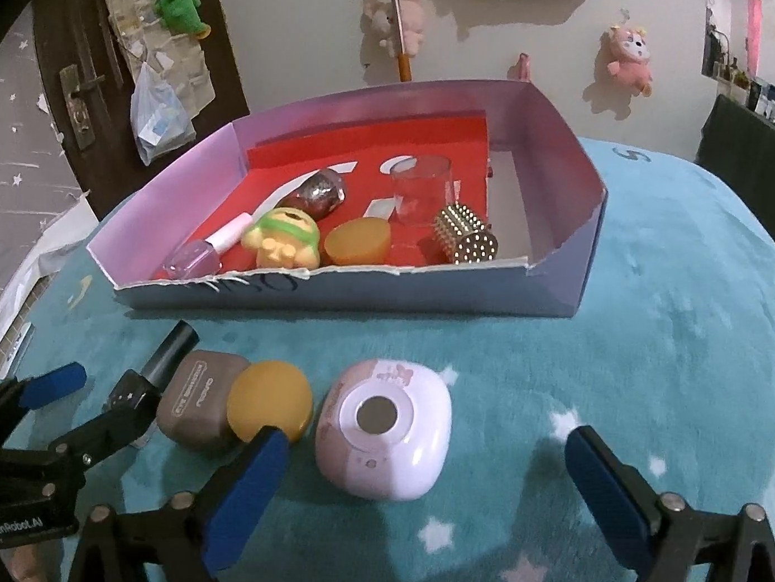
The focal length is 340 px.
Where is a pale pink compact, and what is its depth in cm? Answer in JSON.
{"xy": [384, 430], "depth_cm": 10.5}
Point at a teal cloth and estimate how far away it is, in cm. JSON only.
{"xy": [675, 291], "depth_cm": 15.7}
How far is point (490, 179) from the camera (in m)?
0.244
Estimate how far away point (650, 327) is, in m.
0.145
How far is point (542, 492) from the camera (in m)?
0.107
